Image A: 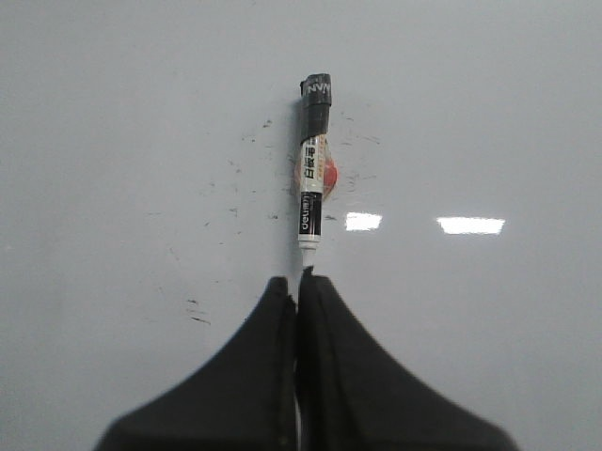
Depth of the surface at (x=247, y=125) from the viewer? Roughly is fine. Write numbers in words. Thirty-three centimetres.
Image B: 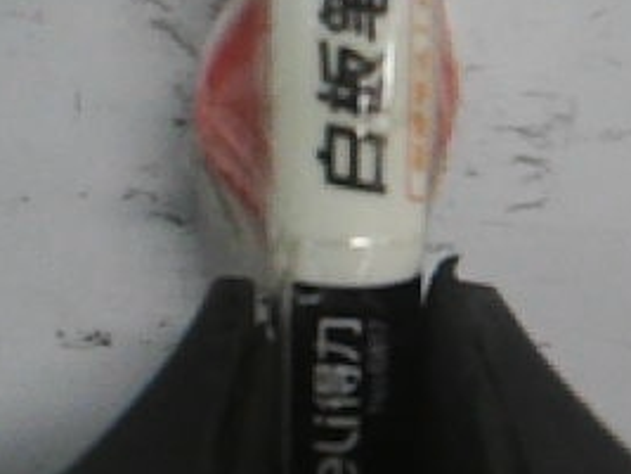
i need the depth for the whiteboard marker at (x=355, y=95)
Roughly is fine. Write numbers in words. Eleven centimetres.
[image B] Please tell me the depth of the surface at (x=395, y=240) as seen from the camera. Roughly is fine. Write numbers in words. Eleven centimetres.
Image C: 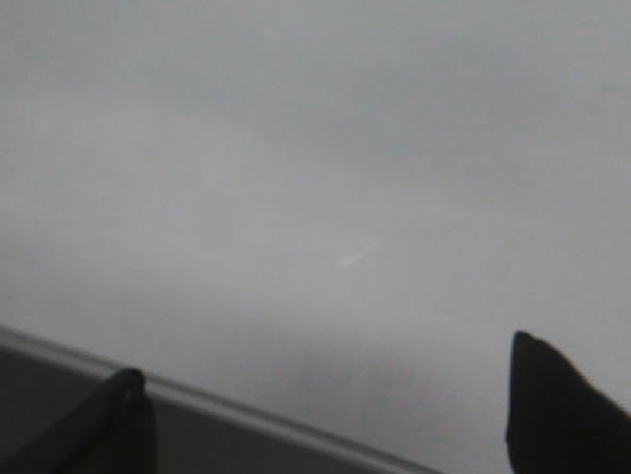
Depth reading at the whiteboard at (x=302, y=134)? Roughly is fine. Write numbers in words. Thirty centimetres.
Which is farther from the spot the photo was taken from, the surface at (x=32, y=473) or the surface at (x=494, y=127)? The surface at (x=494, y=127).
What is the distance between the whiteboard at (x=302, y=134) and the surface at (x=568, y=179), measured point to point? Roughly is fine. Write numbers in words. Twelve centimetres.
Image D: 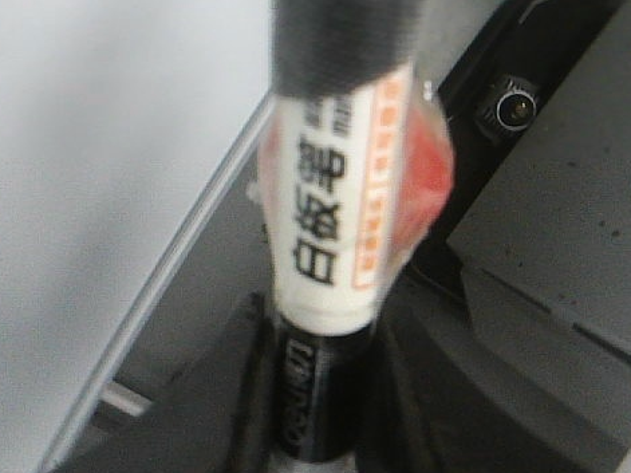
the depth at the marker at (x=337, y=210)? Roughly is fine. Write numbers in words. Eight centimetres.
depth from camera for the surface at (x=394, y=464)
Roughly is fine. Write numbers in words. Eight centimetres.
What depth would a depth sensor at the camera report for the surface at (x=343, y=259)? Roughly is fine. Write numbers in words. Nine centimetres.
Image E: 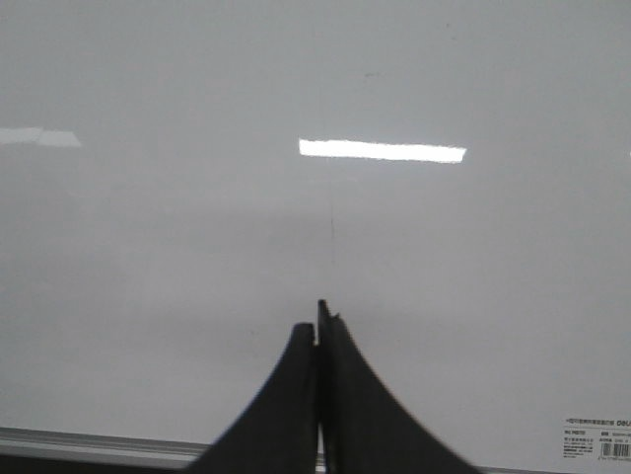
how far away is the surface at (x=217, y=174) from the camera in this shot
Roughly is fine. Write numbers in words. Thirty-one centimetres.
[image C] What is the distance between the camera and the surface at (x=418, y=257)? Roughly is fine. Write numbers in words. Thirty-two centimetres.
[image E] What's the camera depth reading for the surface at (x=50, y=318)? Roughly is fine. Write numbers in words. Thirty-three centimetres.
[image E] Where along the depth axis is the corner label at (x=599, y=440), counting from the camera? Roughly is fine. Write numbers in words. Thirty-one centimetres.
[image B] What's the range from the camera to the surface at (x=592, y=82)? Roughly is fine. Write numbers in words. Thirteen centimetres.
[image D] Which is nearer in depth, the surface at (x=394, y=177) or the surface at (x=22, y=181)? The surface at (x=394, y=177).
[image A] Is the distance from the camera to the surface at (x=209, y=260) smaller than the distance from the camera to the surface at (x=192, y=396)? Nope.
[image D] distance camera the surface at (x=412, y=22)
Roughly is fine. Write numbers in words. Seven centimetres.
